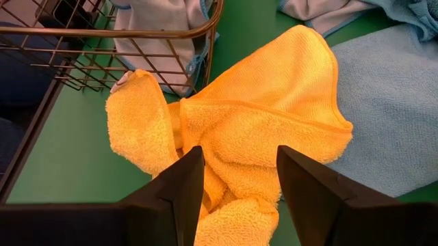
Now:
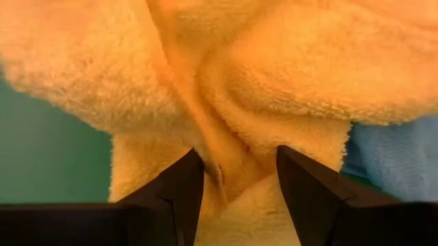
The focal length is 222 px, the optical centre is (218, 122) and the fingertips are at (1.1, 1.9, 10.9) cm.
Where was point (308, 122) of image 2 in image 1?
[256, 169]
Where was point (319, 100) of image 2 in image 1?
[256, 157]
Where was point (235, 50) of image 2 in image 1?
[216, 132]
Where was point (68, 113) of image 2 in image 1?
[132, 163]
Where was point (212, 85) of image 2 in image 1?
[205, 149]
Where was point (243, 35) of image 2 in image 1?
[220, 125]
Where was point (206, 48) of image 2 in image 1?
[202, 131]
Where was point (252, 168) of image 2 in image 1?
[229, 197]
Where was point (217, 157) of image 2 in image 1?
[207, 189]
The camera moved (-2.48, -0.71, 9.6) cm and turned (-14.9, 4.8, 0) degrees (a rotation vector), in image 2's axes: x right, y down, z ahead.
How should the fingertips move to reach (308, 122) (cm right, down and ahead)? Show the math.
Same point in image 1: (256, 169)
Lens distortion: small
With the camera's turn undone = (256, 169) rotated by (14.9, -4.8, 0) degrees = (236, 110)
Parallax in x = 236 − 308 = -72 px
Pixels from centre = 236 − 218 = 18 px
Depth = (focal length × move right − pixels from centre × move ahead) ÷ parallax = (222 × (-2.48) − 18 × 9.6) ÷ (-72) = (-550.56 − 172.8) ÷ (-72) = -723.36 ÷ (-72) = 10.0 cm
Right of the camera = (x − centre x) × depth ÷ focal length = (308 − 218) × 10.0 ÷ 222 = 4.1 cm
Down from the camera = (y − centre y) × depth ÷ focal length = (122 − 122) × 10.0 ÷ 222 = 0.0 cm
Offset = (right, down, depth) − fingertips = (4.1, 0.0, 10.0) − (1.1, 1.9, 10.9) = (3.0, -1.9, -0.9) cm
Would the fingertips close on that exact spot? no
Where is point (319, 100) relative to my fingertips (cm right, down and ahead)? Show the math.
Same point in image 1: (256, 157)
Lens distortion: small
With the camera's turn undone = (256, 157) rotated by (14.9, -4.8, 0) degrees = (237, 99)
Parallax in x = 237 − 319 = -82 px
Pixels from centre = 237 − 218 = 19 px
Depth = (focal length × move right − pixels from centre × move ahead) ÷ parallax = (222 × (-2.48) − 19 × 9.6) ÷ (-82) = (-550.56 − 182.4) ÷ (-82) = -732.96 ÷ (-82) = 8.9 cm
Right of the camera = (x − centre x) × depth ÷ focal length = (319 − 218) × 8.9 ÷ 222 = 4.0 cm
Down from the camera = (y − centre y) × depth ÷ focal length = (100 − 122) × 8.9 ÷ 222 = -0.9 cm
Offset = (right, down, depth) − fingertips = (4.0, -0.9, 8.9) − (1.1, 1.9, 10.9) = (2.9, -2.8, -2.0) cm
Would the fingertips close on that exact spot? no
